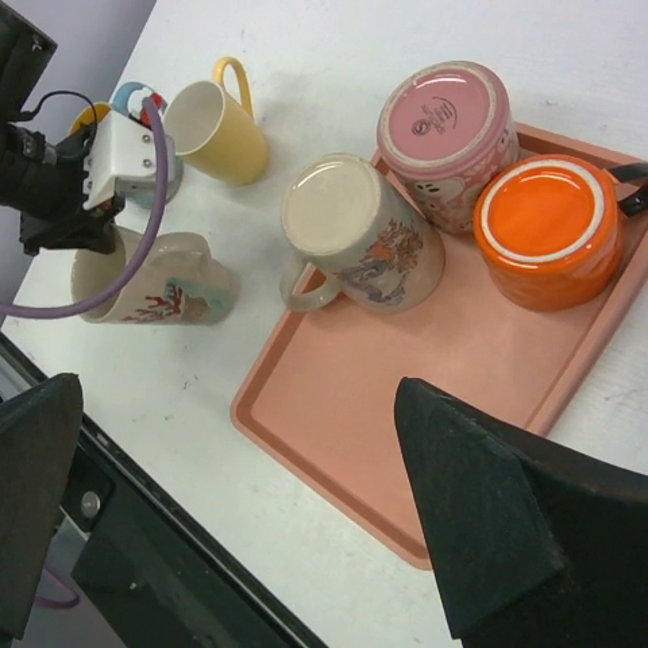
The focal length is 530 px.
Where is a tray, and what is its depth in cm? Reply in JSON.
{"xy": [508, 358], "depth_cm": 40.8}
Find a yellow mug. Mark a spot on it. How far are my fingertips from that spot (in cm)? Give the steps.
Where the fingertips would meet: at (237, 389), depth ≈ 14.9 cm
Yellow mug: at (216, 135), depth ≈ 50.6 cm
Ahead = object depth − fingertip depth = 50.6 − 14.9 = 35.7 cm
Right of the fingertips ≈ -2.7 cm
Down from the fingertips ≈ -19.6 cm
Total distance = √(ahead² + right² + down²) = √(35.7² + (-2.7)² + (-19.6)²) = 40.8 cm
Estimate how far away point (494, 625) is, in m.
0.09
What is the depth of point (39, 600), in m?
0.63
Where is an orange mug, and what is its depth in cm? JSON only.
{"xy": [550, 215], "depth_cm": 33.2}
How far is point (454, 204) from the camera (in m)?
0.39
